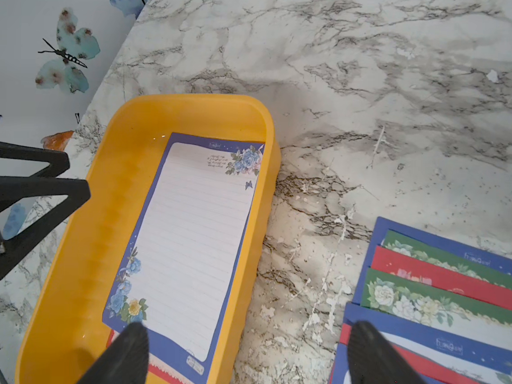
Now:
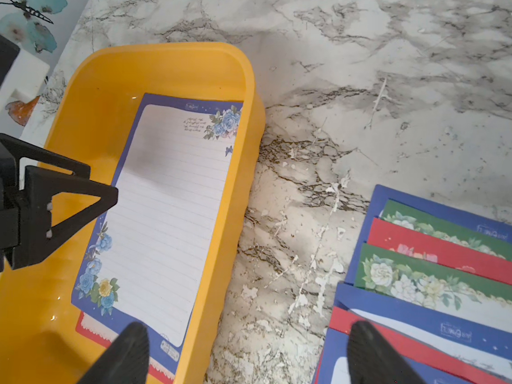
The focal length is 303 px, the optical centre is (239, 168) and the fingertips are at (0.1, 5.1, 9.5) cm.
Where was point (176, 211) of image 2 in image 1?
[201, 237]
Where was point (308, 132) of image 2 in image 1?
[318, 170]
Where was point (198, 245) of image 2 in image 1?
[221, 269]
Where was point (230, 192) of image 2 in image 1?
[253, 221]
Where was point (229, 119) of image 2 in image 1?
[248, 157]
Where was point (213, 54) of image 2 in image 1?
[236, 103]
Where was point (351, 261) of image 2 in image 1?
[358, 284]
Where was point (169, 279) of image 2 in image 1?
[194, 300]
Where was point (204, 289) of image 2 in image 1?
[230, 310]
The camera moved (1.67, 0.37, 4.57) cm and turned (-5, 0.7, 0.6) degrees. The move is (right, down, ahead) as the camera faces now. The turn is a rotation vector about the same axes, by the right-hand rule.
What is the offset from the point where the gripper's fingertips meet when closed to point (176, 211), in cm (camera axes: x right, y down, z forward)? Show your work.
In image 1: (201, 237)
Lens distortion: small
Corrected for the turn = (201, 237) rotated by (5, -0.7, -0.6) degrees = (198, 210)
Parallax in x = 198 - 176 = 22 px
Pixels from centre = 198 - 239 = -41 px
Depth = (focal length × move right - pixels from centre × move ahead) / parallax = (303 × 1.67 - (-41) × 4.57) / 22 = (506.01 - (-187.37)) / 22 = 693.38 / 22 = 31.5 cm
Right of the camera ≈ -6.5 cm
Down from the camera ≈ 4.1 cm
Offset = (right, down, depth) - fingertips = (-6.5, 4.1, 31.5) - (0.1, 5.1, 9.5) = (-6.6, -1.0, 22.0) cm
Between the fingers? no
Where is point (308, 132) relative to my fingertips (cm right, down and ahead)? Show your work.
In image 1: (318, 170)
Lens distortion: small, but non-square pixels can throw off triangulation
Depth ≈ 29.0 cm
Right of the camera ≈ 6.6 cm
Down from the camera ≈ -3.2 cm
Offset = (right, down, depth) - fingertips = (6.6, -3.2, 29.0) - (0.1, 5.1, 9.5) = (6.5, -8.3, 19.5) cm
Between the fingers? no
